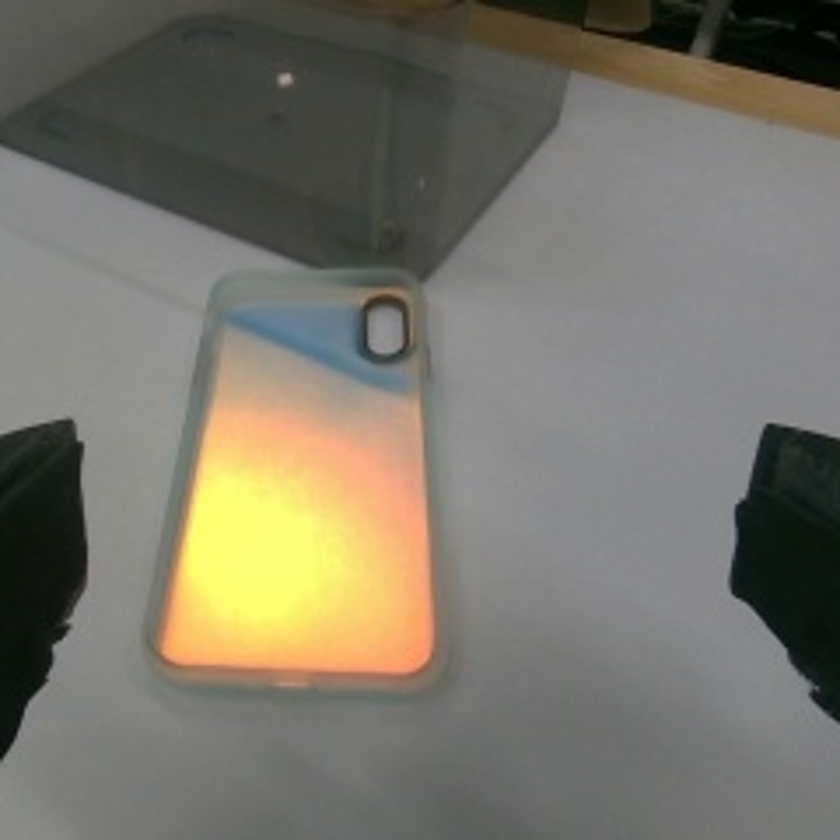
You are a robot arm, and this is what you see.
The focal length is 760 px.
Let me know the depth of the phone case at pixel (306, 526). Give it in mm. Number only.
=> 213
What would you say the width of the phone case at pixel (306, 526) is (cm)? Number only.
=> 7.2
